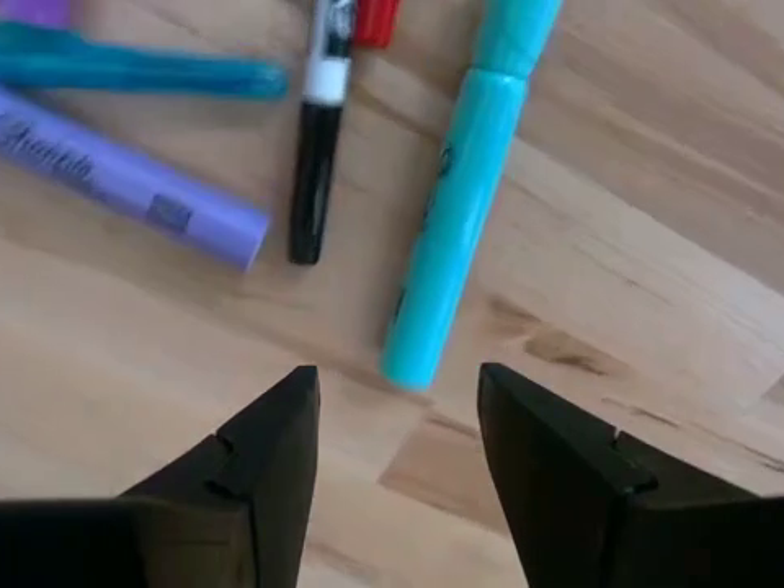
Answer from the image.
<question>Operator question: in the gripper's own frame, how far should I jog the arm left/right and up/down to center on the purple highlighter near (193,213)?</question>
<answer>left by 2.2 inches, up by 1.0 inches</answer>
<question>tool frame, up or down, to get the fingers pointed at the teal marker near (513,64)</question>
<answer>up</answer>
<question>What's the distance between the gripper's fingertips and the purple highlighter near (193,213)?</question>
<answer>3.1 inches</answer>
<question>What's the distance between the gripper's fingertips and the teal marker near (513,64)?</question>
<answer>3.4 inches</answer>
